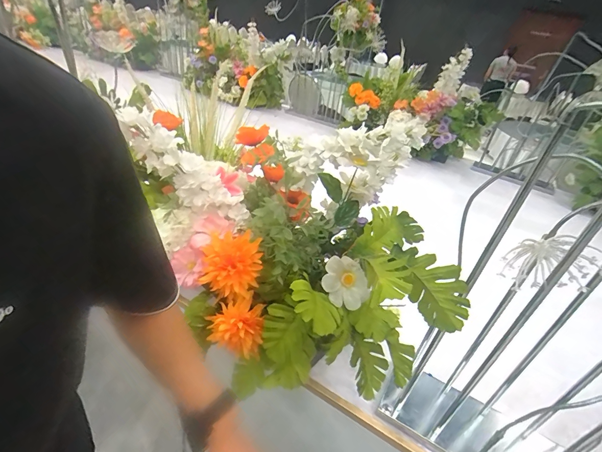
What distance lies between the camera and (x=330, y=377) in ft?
2.90

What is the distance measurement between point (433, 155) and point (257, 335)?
190.2 cm

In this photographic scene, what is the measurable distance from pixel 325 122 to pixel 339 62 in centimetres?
46.9

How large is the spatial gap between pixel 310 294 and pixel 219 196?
12.01 inches

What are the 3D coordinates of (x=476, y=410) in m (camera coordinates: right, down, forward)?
(0.440, 0.463, 0.817)

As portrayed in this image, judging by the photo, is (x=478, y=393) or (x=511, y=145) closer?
(x=478, y=393)

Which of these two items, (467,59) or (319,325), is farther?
(467,59)

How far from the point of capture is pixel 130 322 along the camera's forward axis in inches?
17.26

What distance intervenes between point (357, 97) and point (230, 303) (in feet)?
6.76

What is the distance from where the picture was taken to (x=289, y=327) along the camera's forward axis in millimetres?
654

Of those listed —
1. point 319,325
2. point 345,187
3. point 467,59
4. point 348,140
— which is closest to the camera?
point 319,325

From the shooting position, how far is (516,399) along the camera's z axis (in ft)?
2.89

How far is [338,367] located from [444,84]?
1.91 metres

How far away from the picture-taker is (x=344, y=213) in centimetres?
78.4

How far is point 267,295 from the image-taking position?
0.78m

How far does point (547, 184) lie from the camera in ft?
6.99

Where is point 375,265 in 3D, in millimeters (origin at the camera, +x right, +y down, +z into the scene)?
(119, 64, 524)

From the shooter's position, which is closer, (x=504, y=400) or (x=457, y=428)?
(x=457, y=428)

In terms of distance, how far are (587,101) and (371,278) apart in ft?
6.01

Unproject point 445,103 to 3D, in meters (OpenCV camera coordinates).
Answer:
(0.873, -0.740, 1.972)

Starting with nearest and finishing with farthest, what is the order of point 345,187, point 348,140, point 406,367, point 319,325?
point 319,325 < point 406,367 < point 348,140 < point 345,187

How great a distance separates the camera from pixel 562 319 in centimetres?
59.7

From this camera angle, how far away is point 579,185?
1877 millimetres
